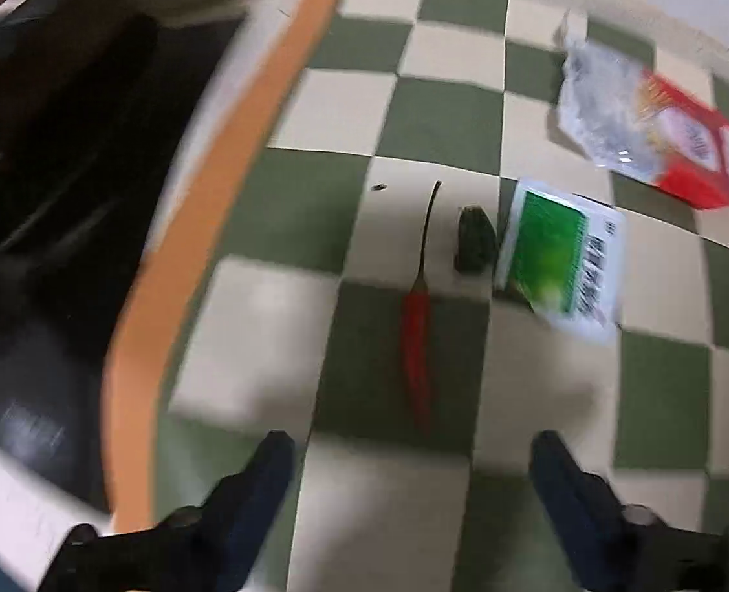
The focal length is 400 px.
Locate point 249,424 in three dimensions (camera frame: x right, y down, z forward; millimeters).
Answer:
(-60, 64, 189)

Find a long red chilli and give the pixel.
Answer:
[417,338]

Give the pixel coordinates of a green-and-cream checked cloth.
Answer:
(700, 409)

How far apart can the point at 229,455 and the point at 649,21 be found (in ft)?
1.785

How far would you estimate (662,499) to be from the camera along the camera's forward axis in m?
0.159

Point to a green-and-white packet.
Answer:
(565, 257)

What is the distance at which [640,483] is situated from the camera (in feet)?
0.539

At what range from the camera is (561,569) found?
15.4 centimetres

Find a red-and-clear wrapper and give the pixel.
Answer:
(649, 128)

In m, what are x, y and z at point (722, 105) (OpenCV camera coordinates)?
(0.387, -0.230, 0.271)

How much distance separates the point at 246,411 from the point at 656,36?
0.526 metres

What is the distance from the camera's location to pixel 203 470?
0.594ft

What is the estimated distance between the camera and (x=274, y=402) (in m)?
0.192

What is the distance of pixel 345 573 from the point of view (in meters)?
0.163

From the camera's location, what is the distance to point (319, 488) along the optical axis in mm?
178

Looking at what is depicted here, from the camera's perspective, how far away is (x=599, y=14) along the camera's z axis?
29.6 cm
